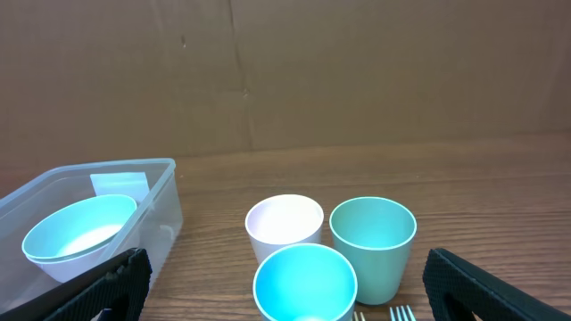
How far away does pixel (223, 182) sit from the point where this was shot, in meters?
About 0.528 meters.
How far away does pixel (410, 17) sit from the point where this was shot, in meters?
About 0.512 meters.
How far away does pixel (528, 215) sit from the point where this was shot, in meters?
About 0.374 meters.
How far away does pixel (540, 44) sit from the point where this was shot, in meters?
About 0.521 meters.
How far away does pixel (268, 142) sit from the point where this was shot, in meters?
About 0.629 meters.
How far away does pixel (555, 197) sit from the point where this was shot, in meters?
About 0.401 meters.
